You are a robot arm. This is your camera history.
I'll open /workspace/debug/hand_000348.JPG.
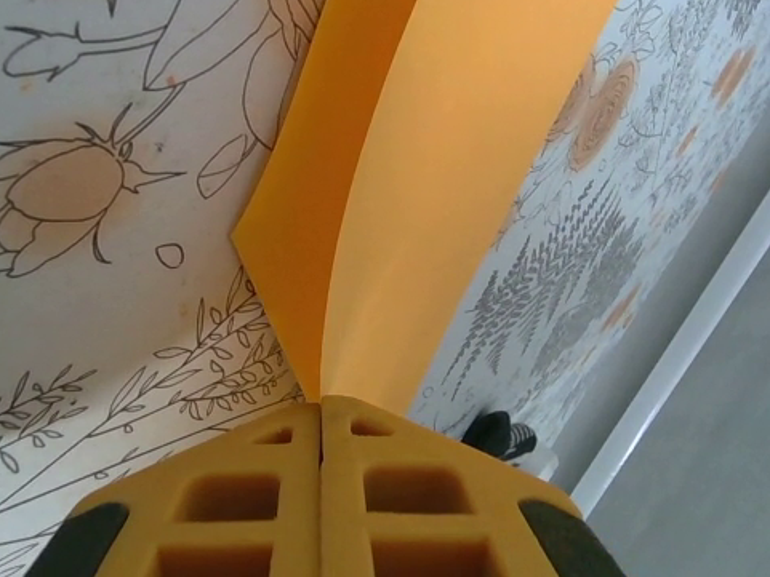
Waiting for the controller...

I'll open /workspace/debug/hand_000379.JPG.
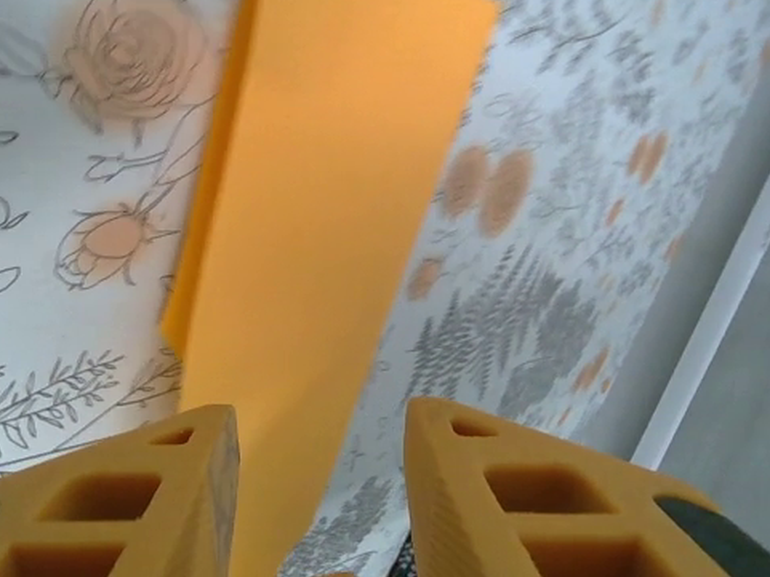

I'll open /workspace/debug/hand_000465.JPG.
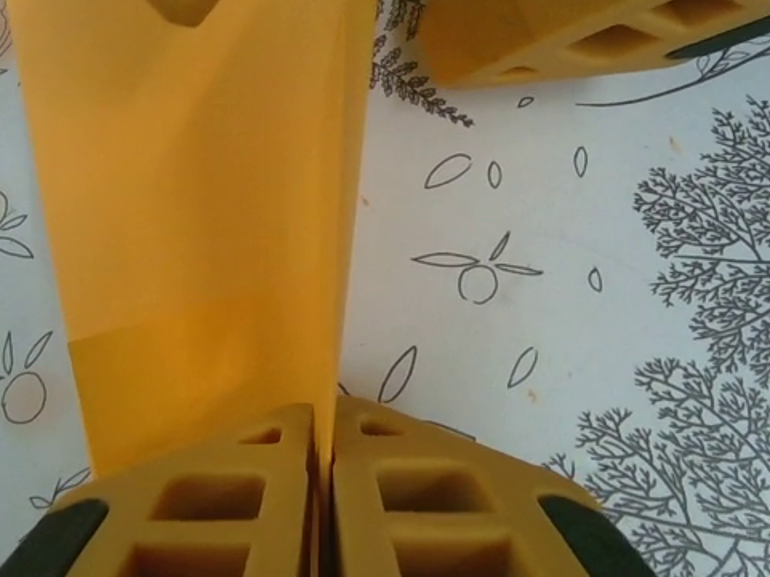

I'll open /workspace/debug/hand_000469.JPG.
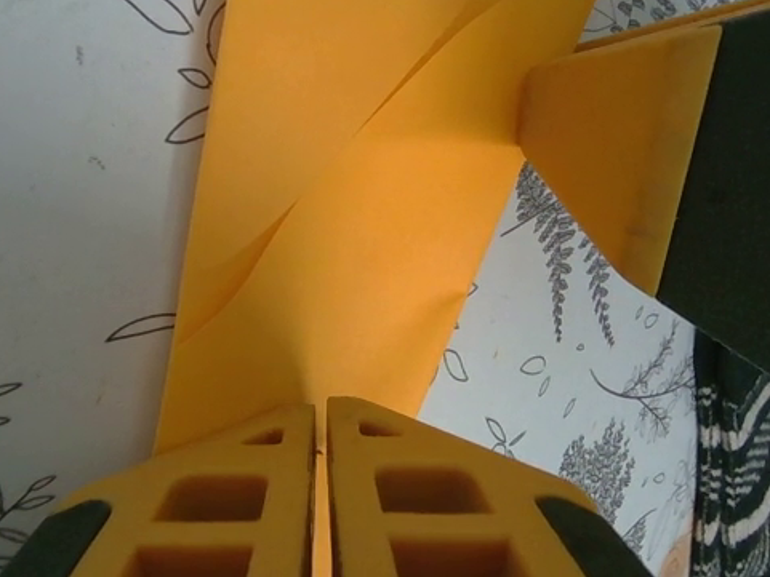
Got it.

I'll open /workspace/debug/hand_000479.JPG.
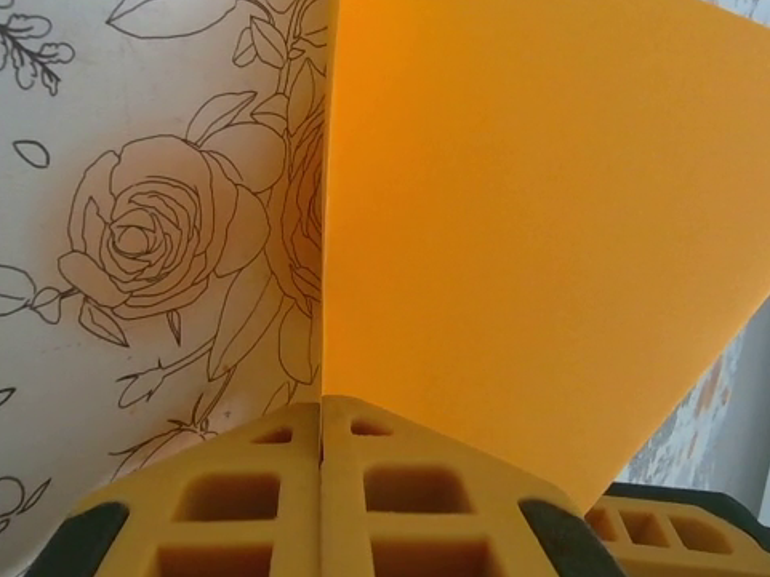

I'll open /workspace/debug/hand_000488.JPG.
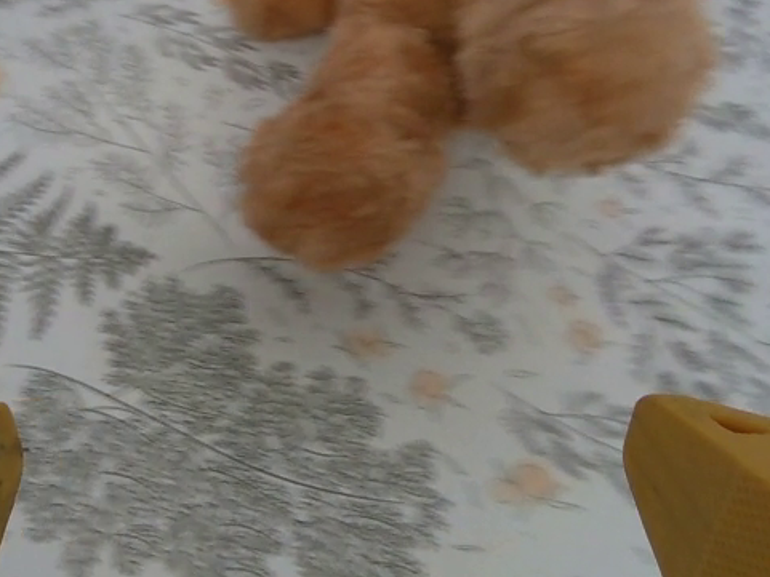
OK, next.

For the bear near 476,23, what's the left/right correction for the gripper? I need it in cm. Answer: 4.5 right
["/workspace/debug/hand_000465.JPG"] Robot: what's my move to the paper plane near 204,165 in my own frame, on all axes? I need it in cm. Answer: 2.1 left, then 2.7 up, then 3.7 forward
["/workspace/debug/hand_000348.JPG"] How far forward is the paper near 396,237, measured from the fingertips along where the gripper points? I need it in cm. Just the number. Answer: 2.6
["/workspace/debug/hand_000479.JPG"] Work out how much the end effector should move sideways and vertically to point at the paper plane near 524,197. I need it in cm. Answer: 3.3 right, then 2.7 up
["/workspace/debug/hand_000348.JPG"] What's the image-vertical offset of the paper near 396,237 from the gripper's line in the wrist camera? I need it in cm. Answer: 1.8 up
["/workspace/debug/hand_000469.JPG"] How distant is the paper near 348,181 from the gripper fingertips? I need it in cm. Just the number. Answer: 3.7
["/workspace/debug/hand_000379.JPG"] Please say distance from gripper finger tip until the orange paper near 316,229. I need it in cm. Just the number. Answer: 8.6
